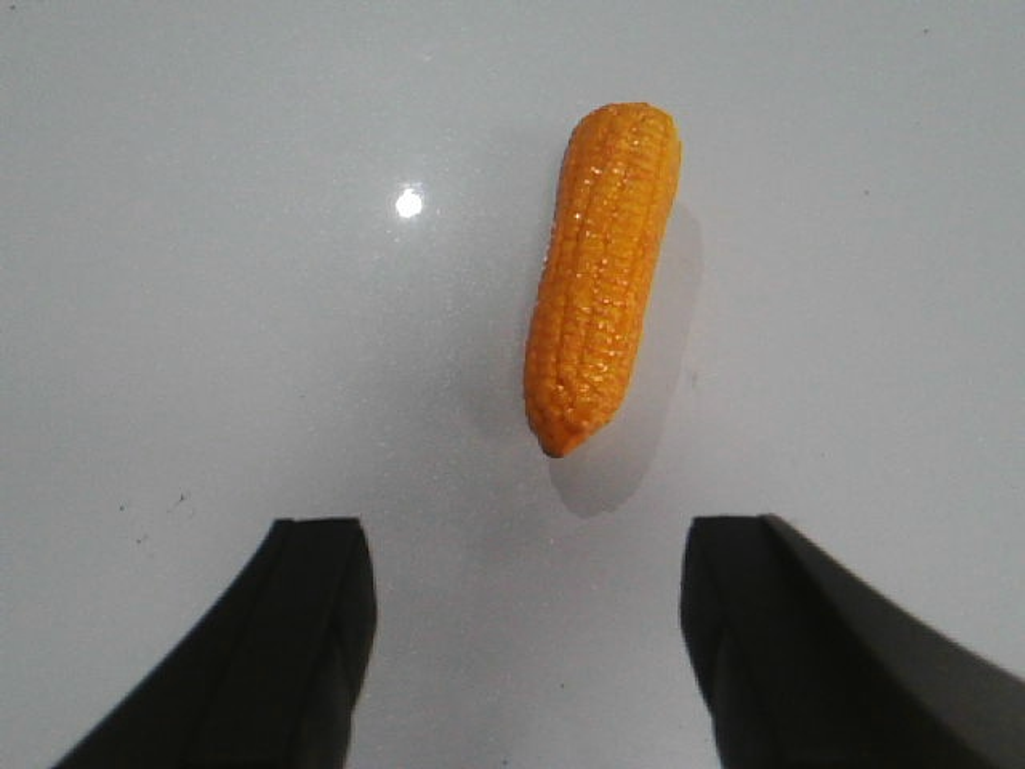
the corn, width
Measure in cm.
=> 3.8
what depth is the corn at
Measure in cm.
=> 28.1
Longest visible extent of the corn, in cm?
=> 13.0
